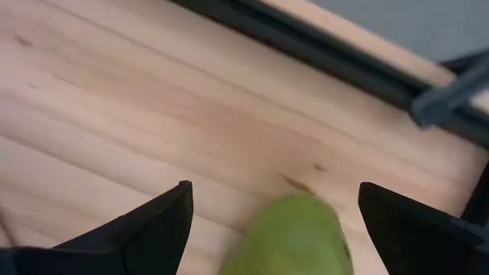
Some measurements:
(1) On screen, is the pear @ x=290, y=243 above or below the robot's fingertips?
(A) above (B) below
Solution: (B) below
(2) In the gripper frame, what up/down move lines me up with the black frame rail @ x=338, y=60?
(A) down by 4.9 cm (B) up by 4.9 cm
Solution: (B) up by 4.9 cm
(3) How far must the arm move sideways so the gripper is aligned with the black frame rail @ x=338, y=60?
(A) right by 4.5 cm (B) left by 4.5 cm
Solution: (A) right by 4.5 cm
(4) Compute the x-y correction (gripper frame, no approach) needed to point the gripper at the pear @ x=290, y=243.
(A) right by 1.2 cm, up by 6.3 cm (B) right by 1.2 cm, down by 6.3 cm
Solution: (B) right by 1.2 cm, down by 6.3 cm
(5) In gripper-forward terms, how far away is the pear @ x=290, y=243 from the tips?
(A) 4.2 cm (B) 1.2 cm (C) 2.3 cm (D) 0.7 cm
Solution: (A) 4.2 cm
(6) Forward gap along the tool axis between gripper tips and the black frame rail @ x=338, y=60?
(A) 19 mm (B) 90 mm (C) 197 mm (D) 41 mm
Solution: (B) 90 mm
